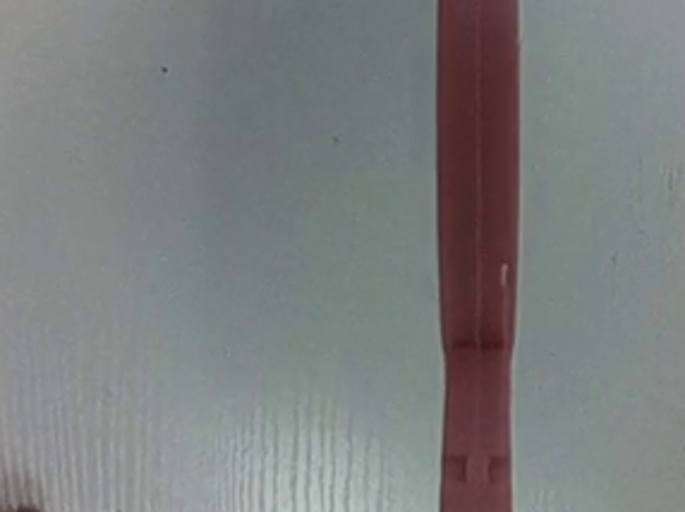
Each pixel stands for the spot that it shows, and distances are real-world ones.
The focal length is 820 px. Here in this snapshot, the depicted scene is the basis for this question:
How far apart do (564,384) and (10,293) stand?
20.5 centimetres

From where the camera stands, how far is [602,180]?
29.1cm

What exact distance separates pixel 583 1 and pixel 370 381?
16.1 cm

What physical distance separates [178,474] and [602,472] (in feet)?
0.513

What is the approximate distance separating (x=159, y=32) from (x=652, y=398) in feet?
0.747

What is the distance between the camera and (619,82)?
290 mm

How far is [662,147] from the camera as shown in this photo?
291mm

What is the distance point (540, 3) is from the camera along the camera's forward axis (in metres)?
0.289

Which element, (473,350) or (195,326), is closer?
(473,350)

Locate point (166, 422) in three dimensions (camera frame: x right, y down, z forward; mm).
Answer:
(-64, 60, 290)

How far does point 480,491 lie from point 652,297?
227 millimetres

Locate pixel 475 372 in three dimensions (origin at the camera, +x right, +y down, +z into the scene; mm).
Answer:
(16, 14, 101)

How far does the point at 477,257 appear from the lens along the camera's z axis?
0.102 m

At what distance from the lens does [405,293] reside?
29.0 cm

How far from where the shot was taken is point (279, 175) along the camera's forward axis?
0.288 metres

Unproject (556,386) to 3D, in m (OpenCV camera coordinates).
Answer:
(0.077, 0.049, 0.292)

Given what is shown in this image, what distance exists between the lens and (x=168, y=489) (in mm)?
290

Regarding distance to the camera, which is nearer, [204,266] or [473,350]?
[473,350]

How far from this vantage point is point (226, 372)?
0.290m

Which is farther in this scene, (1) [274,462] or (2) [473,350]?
(1) [274,462]
